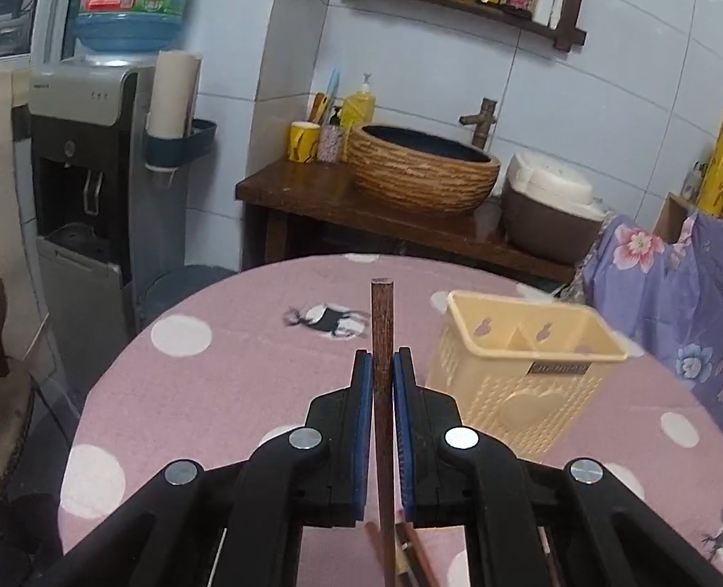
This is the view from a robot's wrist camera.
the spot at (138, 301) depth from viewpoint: 854mm
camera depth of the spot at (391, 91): 1105mm
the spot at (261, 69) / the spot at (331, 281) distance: 550mm
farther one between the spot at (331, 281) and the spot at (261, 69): the spot at (261, 69)
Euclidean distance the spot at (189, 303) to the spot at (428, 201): 562mm
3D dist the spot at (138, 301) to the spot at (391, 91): 920mm
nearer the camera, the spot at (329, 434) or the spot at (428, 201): the spot at (329, 434)
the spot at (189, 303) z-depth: 463mm
